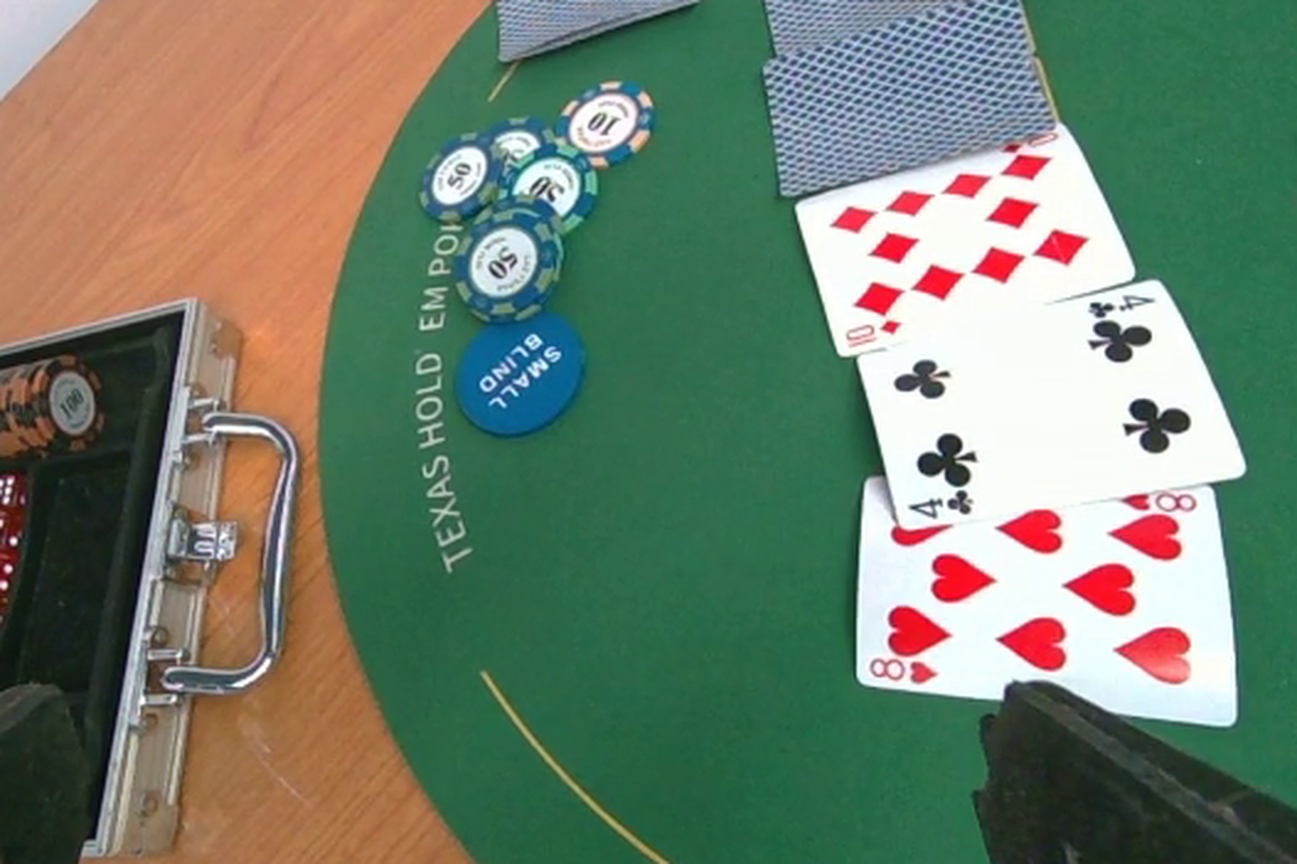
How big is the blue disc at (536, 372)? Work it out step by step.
Actual span ≈ 4.9 cm
Opposite edges: (455, 392), (585, 361)
Span in pixels = √((585 − 455)² + (392 − 361)²) = 134 px
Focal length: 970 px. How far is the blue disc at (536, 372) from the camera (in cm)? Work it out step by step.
Depth = focal length × actual span / span in pixels = 970 × 4.9 / 134 = 35.5 cm
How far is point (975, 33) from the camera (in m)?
0.323
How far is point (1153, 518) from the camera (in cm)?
24.5
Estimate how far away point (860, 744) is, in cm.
25.5
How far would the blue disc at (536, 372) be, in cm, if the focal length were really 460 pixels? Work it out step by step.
Depth = focal length × actual span / span in pixels = 460 × 4.9 / 134 = 16.8 cm
